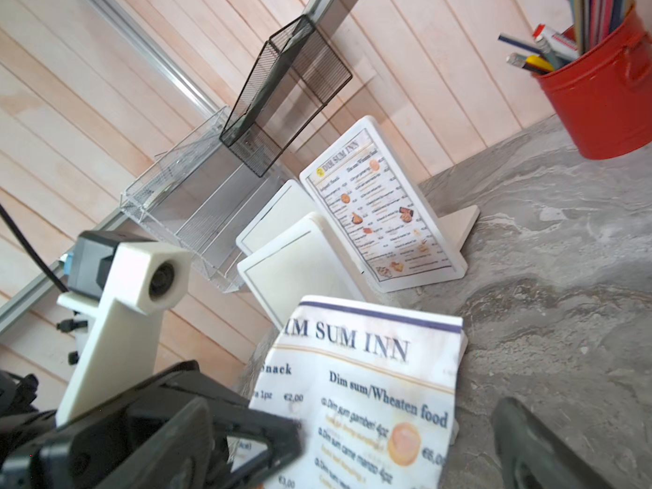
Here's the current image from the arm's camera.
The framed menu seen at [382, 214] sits 33.0 cm from the gripper's fingertips.
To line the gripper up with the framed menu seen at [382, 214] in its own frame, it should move 3.0 cm right and 7.1 cm down.
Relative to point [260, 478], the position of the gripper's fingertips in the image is higher.
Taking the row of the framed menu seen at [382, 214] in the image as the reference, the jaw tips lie below it.
